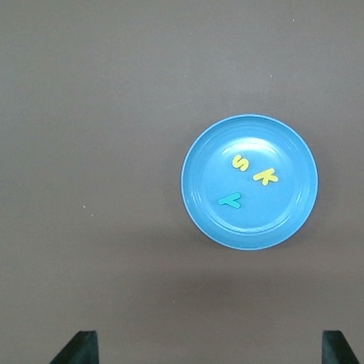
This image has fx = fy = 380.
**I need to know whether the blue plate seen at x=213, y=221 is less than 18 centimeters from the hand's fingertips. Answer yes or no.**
no

